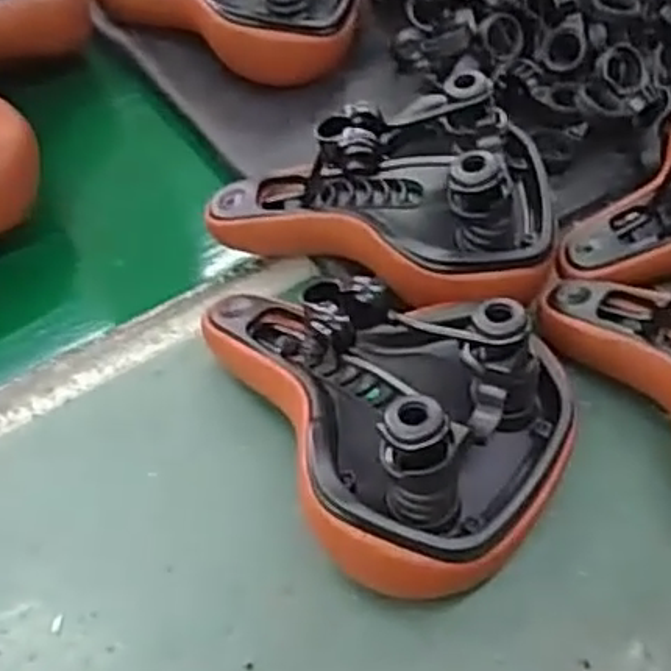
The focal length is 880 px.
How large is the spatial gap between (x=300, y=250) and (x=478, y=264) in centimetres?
13.3

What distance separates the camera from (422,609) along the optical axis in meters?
0.519

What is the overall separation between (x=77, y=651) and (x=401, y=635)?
0.181 meters

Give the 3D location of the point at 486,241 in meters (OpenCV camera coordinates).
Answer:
(0.102, -0.064, 0.584)

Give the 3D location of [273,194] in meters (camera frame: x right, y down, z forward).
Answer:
(-0.046, -0.107, 0.661)

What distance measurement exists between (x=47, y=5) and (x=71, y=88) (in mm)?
123

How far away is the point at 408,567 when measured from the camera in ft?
1.582

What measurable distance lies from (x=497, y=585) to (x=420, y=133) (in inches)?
13.33

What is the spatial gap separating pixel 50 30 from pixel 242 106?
0.182m

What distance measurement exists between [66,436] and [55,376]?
4.9 centimetres

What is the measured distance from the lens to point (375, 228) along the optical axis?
0.599 m

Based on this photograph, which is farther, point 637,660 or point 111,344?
point 111,344

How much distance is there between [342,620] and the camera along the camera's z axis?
1.697 ft

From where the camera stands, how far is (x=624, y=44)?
73.3cm

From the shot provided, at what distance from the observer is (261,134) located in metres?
0.774

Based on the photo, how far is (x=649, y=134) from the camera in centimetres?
72.4

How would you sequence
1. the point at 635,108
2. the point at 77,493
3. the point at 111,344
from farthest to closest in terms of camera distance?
the point at 635,108, the point at 111,344, the point at 77,493

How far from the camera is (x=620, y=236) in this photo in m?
0.658

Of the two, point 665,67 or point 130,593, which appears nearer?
point 130,593

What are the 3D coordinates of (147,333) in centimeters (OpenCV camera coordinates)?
(-13.6, -0.3, 65.0)

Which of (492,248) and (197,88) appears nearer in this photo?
(492,248)

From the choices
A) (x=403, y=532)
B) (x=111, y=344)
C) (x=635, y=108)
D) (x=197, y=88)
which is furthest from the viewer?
(x=197, y=88)

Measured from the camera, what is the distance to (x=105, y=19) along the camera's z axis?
85.3cm
